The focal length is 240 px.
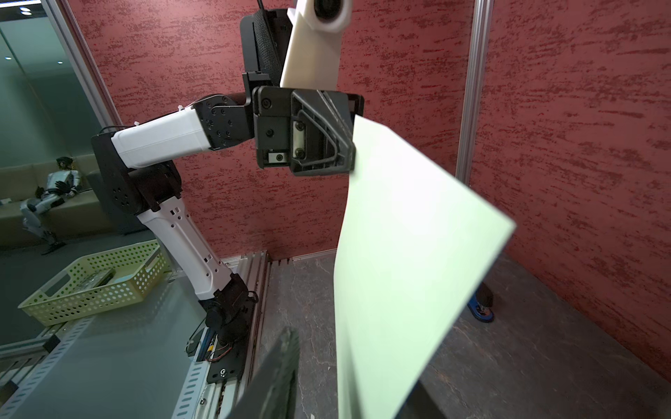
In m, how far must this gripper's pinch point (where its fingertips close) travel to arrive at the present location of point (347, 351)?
0.023

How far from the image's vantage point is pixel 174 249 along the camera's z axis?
0.439 metres

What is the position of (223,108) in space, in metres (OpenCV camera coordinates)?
(-0.125, -0.105, 0.271)

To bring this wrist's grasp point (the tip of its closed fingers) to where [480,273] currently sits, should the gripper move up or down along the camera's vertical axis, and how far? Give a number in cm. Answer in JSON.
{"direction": "up", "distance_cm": 4.0}

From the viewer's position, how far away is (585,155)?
47.1 centimetres

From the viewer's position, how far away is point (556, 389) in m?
0.400

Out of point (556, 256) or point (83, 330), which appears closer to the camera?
point (556, 256)

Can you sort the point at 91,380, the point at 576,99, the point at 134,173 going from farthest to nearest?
the point at 91,380, the point at 576,99, the point at 134,173

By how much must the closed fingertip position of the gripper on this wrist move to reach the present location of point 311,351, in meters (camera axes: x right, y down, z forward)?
(-0.043, 0.242, 0.410)

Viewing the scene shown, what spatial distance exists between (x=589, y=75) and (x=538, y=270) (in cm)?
42.8

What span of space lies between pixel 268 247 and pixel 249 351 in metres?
0.366

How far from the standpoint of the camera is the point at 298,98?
0.174 meters

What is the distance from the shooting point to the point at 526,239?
0.639m

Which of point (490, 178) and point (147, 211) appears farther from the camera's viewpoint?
point (490, 178)

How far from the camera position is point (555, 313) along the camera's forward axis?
51.5 centimetres

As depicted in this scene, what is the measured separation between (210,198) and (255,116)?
0.639 metres

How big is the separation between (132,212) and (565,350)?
32.62 inches

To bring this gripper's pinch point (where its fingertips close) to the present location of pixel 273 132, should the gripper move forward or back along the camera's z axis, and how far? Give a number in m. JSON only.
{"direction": "forward", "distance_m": 0.106}

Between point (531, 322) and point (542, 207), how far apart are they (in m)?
0.257

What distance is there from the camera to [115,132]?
35.2 cm

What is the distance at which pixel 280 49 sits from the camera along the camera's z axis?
0.237m

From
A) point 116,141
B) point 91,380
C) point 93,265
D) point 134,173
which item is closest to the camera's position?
point 116,141

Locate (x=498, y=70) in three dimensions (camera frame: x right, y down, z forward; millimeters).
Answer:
(452, -341, 635)

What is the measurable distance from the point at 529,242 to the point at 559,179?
0.179 meters

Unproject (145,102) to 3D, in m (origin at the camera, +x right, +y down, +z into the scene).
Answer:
(-0.488, -0.251, 0.615)

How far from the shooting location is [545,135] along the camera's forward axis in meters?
0.544

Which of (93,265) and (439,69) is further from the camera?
(93,265)
